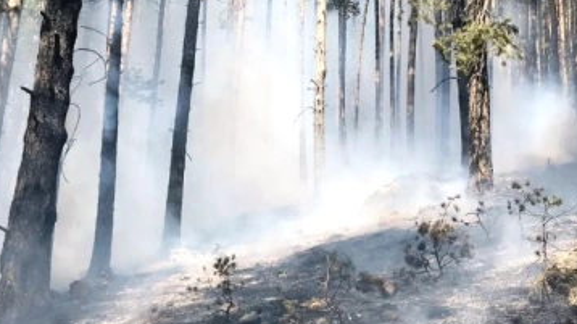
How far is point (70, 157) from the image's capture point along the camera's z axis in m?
32.4

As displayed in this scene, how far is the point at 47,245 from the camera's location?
29.2 feet

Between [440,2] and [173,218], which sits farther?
[173,218]

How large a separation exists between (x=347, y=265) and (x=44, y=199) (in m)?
4.32

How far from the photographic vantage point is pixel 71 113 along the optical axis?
37.7m

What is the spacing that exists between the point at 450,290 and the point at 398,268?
1.76 metres

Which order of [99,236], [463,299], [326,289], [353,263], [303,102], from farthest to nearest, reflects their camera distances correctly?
1. [303,102]
2. [99,236]
3. [353,263]
4. [326,289]
5. [463,299]

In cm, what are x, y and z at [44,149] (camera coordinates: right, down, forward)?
(-336, -17, 882)

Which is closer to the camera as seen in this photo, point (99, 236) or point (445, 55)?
point (445, 55)

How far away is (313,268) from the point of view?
10.3 m

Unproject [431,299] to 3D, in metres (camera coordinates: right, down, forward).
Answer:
(1.71, 1.64, 7.38)

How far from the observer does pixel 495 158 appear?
2276cm

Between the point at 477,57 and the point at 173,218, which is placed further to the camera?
the point at 173,218

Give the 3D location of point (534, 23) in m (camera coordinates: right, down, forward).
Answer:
(12.19, -6.85, 31.13)

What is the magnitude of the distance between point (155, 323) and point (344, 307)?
2.63 meters

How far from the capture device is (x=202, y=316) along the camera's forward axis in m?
8.42

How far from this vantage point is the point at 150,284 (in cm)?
1168

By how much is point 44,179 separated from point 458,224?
6.66 meters

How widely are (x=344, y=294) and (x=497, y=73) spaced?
39.7m

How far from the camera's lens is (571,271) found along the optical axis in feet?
21.1

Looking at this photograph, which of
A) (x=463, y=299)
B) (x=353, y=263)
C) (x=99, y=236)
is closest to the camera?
(x=463, y=299)

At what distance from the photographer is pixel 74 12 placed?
907 centimetres

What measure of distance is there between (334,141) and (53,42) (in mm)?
28727
